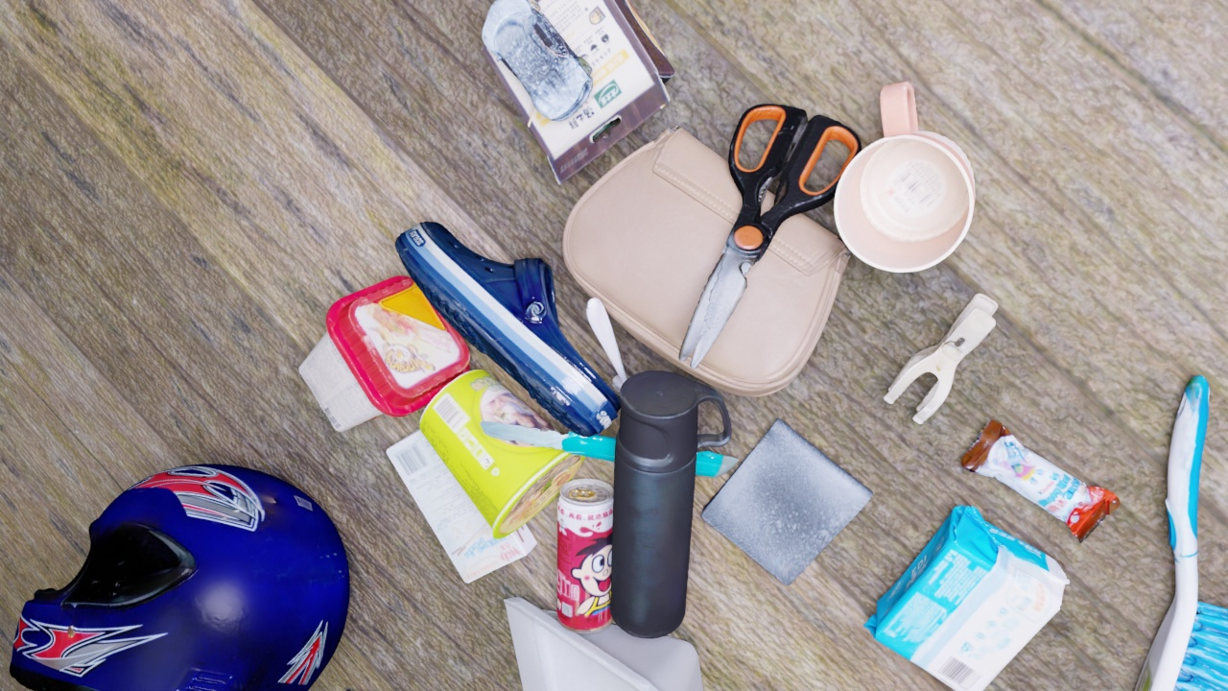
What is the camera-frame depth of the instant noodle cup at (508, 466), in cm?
78.5
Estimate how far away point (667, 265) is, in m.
0.61
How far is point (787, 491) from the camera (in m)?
0.72
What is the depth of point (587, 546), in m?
0.78
